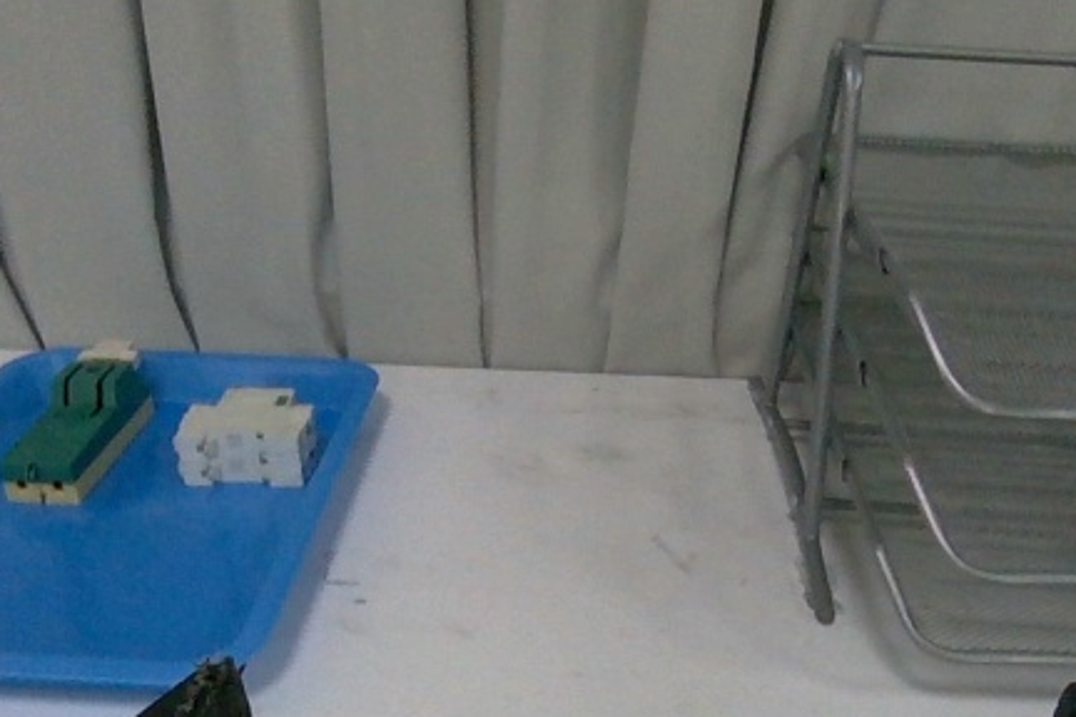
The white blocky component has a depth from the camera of 22.9 inches.
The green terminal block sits 23.5 inches from the camera.
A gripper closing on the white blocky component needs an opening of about 3.2 inches.
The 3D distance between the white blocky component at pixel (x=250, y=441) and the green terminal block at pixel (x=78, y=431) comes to 4.3 inches.
